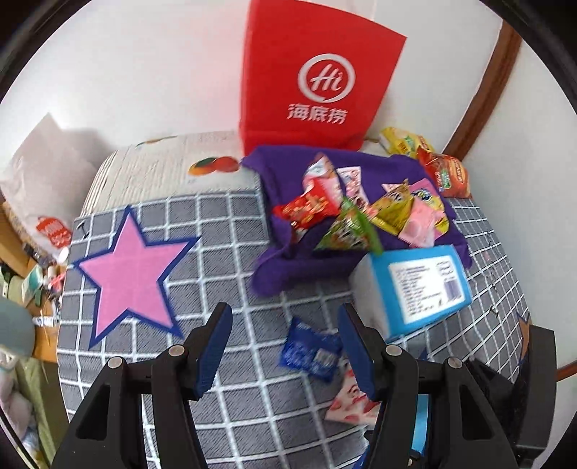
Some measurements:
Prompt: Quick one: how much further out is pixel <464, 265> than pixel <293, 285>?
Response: 6.0 centimeters

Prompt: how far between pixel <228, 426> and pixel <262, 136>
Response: 38.5 centimeters

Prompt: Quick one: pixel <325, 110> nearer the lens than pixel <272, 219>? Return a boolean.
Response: False

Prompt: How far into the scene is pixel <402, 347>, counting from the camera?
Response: 21.7 centimeters

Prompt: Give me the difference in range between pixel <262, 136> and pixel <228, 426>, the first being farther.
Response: 16.5 centimeters

